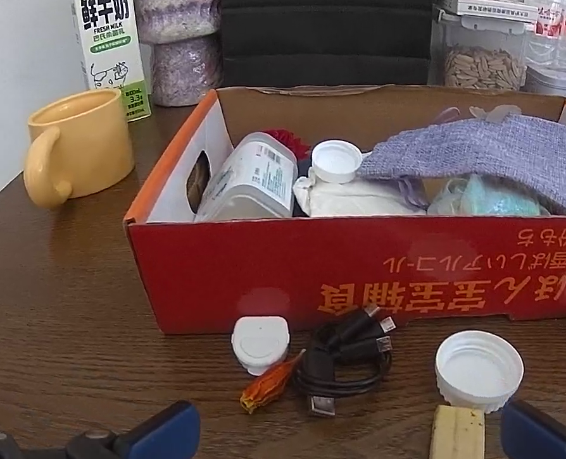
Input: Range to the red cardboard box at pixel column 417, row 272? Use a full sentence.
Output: Measured from the camera, the red cardboard box at pixel column 417, row 272 is 21.2 cm away.
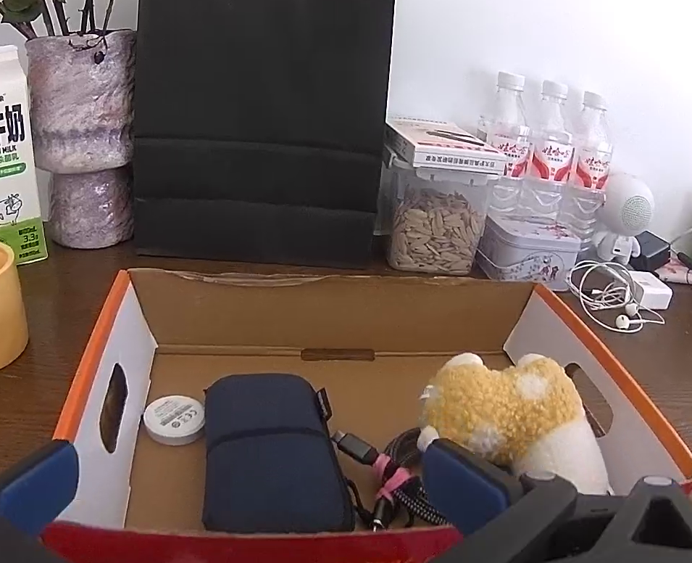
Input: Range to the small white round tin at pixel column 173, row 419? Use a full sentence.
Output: Measured from the camera, the small white round tin at pixel column 173, row 419 is 31.6 cm away.
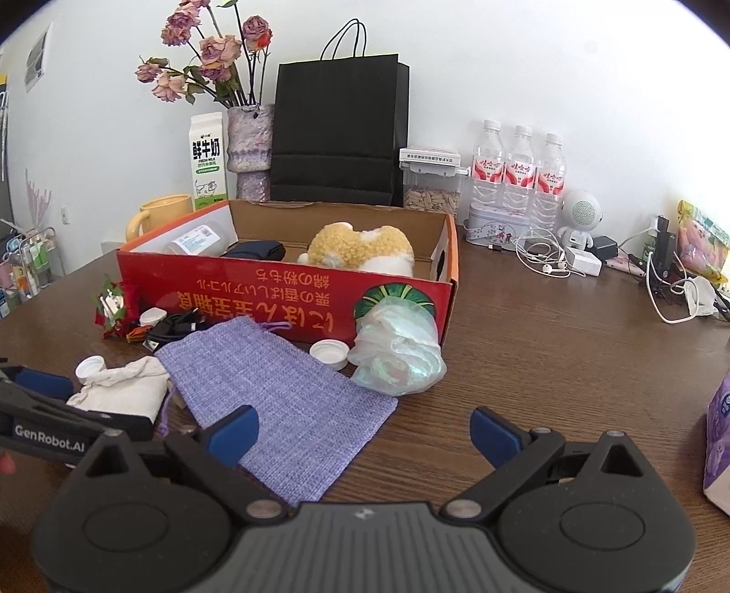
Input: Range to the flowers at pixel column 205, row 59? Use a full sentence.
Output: Measured from the camera, the flowers at pixel column 205, row 59 is 42.2 cm away.
